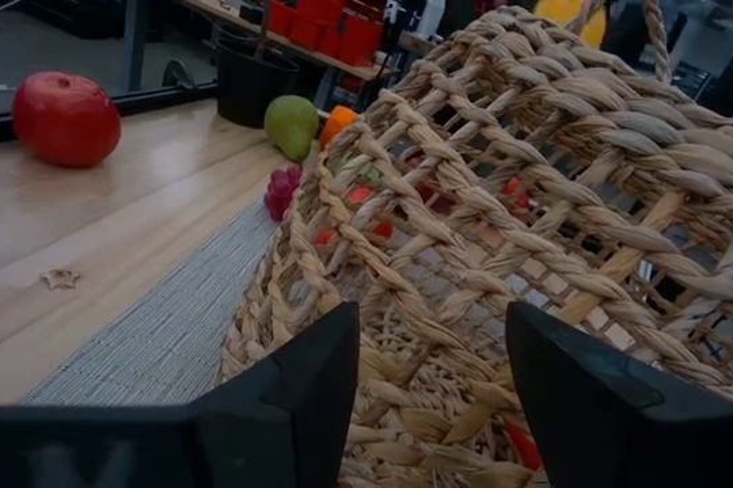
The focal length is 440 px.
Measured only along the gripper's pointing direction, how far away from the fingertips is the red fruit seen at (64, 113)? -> 0.290 metres in the pointing direction.
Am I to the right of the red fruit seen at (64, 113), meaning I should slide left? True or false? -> True
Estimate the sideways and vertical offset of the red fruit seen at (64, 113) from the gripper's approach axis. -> It's 0.298 metres left and 0.034 metres up.
